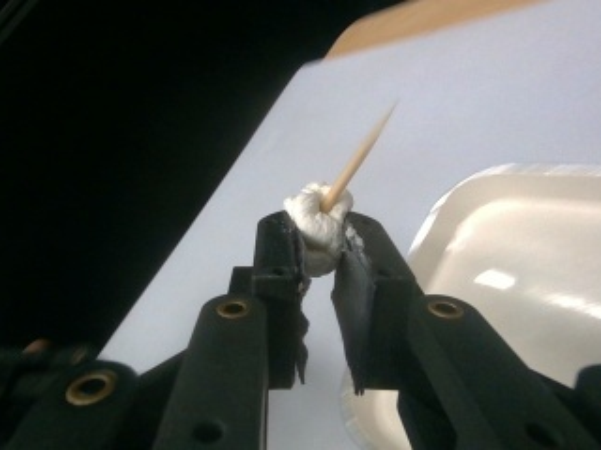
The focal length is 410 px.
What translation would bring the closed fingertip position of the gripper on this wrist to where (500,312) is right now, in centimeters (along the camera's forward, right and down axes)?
(7.9, 8.9, 3.3)

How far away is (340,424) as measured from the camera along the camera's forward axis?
213 mm

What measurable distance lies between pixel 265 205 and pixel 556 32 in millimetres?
254

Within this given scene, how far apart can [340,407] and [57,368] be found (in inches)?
5.50

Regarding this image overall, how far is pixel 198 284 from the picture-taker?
0.39 metres

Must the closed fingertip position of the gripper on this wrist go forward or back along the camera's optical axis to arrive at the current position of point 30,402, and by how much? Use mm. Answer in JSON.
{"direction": "forward", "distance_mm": 46}

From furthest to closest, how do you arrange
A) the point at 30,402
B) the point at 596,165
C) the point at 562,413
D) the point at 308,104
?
1. the point at 308,104
2. the point at 596,165
3. the point at 30,402
4. the point at 562,413

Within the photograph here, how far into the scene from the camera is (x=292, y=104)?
0.49 meters

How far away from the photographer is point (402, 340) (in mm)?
77

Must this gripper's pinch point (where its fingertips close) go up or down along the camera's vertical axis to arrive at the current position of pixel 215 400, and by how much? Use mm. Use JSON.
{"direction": "down", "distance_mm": 16}

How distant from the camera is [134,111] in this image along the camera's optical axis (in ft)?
2.83

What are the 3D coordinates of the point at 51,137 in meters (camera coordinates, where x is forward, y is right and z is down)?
(0.804, -0.512, -0.180)

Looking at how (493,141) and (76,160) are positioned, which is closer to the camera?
(493,141)

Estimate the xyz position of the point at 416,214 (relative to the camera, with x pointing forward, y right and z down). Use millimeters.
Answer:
(260, 72, -6)

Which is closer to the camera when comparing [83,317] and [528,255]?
[528,255]

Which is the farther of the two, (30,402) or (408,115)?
(408,115)

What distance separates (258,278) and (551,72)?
25.6 centimetres

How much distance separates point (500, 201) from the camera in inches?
8.72

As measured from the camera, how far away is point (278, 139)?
1.490 ft

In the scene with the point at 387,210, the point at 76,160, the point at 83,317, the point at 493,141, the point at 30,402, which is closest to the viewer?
the point at 30,402

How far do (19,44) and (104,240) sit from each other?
42.6cm

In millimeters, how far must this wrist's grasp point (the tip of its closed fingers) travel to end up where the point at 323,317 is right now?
158

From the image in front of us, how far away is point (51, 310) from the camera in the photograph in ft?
2.86

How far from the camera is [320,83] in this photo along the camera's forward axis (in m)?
0.47

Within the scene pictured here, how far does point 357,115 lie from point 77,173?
2.296ft

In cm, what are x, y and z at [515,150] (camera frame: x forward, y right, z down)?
(23.9, 12.2, -4.2)

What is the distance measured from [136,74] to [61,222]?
35.7cm
